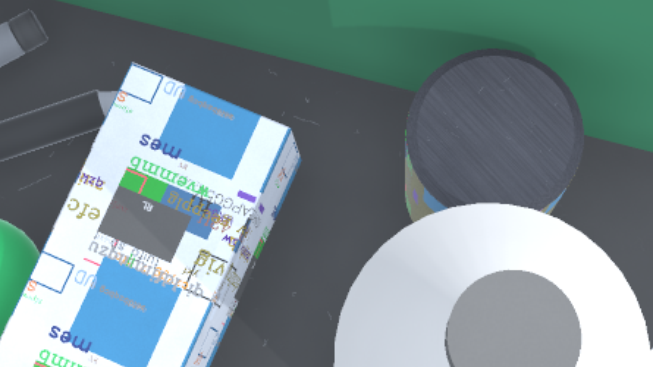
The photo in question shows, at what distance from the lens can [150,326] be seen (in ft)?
1.84

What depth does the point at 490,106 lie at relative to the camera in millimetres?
517

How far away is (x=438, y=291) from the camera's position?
0.35 metres

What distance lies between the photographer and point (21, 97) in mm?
654

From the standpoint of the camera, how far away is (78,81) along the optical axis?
0.65 m

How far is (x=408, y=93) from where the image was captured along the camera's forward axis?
645 mm
